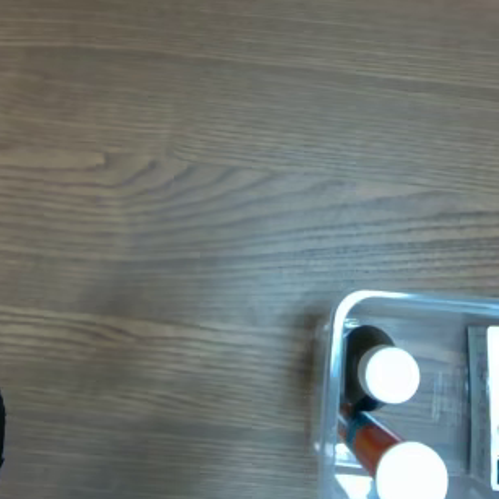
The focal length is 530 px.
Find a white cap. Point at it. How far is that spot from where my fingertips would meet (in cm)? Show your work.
Where the fingertips would meet: pixel (249, 416), depth ≈ 9.5 cm
White cap: pixel (412, 470), depth ≈ 24.8 cm
Forward = object depth − fingertip depth = 24.8 − 9.5 = 15.3 cm
Right of the fingertips ≈ 7.5 cm
Down from the fingertips ≈ 8.0 cm
Distance = √(forward² + right² + down²) = √(15.3² + 7.5² + 8.0²) = 18.8 cm
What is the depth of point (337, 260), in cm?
40.5
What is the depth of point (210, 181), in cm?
40.9
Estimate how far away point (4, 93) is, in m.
0.409
